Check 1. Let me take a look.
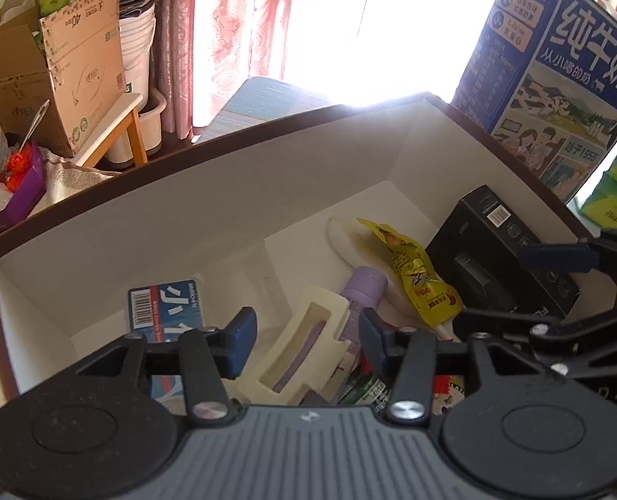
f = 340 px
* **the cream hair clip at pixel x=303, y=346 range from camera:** 20 cm
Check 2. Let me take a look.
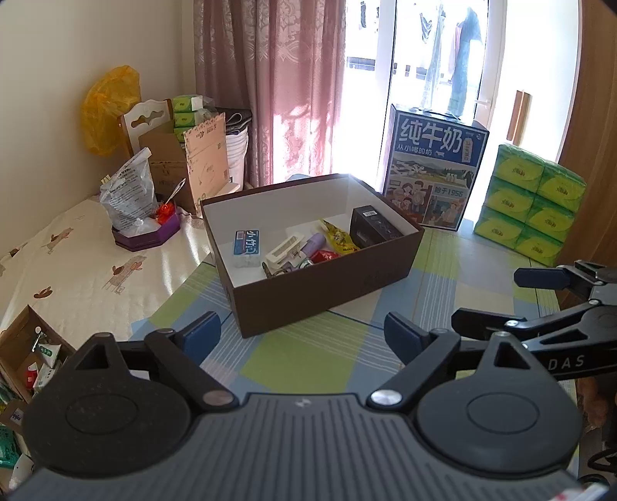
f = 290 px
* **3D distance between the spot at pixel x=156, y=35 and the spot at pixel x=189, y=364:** 214 cm
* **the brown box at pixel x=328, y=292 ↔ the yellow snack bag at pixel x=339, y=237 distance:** 17 cm
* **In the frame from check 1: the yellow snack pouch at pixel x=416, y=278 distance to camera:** 25 cm
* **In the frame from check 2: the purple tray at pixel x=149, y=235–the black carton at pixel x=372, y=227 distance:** 85 cm
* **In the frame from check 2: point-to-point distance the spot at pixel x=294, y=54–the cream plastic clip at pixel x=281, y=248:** 137 cm
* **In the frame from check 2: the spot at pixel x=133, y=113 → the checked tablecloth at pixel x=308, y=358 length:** 142 cm
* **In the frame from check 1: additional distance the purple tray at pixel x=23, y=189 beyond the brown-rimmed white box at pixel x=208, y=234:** 31 cm
